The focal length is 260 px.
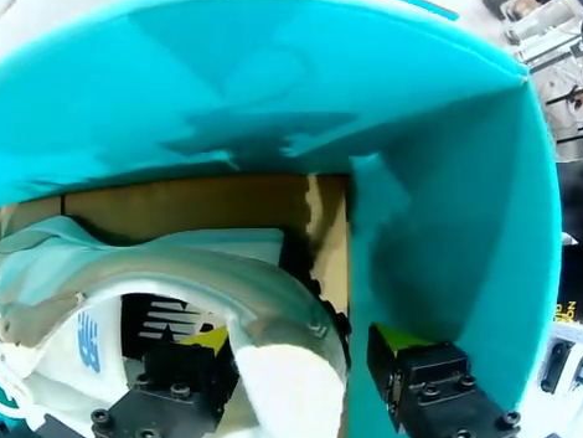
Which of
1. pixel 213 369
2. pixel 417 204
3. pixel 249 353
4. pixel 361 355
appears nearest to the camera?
pixel 249 353

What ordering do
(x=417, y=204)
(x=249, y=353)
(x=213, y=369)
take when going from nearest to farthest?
(x=249, y=353) → (x=213, y=369) → (x=417, y=204)

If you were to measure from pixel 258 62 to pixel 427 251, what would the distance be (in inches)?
3.32

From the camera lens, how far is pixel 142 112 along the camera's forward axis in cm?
6.5

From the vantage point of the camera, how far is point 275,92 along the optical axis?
0.065 metres

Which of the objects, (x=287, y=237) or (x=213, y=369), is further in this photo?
(x=287, y=237)

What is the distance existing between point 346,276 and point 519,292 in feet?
0.407

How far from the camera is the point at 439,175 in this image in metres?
0.080

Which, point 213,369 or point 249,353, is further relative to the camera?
point 213,369

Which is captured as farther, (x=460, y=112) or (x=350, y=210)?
(x=350, y=210)

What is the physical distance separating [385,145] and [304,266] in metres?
0.089

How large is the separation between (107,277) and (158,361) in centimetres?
3.3

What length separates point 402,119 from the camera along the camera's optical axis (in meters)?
0.081

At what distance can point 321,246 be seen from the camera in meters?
0.164

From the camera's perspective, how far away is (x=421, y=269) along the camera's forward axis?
92 mm

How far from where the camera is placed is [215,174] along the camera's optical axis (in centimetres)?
14.9

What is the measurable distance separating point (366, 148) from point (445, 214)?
0.167 ft

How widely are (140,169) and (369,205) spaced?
12.5 cm

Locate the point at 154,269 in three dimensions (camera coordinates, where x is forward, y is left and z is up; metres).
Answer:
(0.073, 0.043, -0.015)

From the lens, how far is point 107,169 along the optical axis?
0.358ft

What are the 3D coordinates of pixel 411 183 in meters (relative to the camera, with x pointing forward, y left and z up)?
(0.098, -0.049, 0.015)

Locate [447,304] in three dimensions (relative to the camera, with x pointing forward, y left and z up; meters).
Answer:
(0.075, -0.054, -0.029)

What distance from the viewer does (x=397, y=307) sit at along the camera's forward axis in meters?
0.108
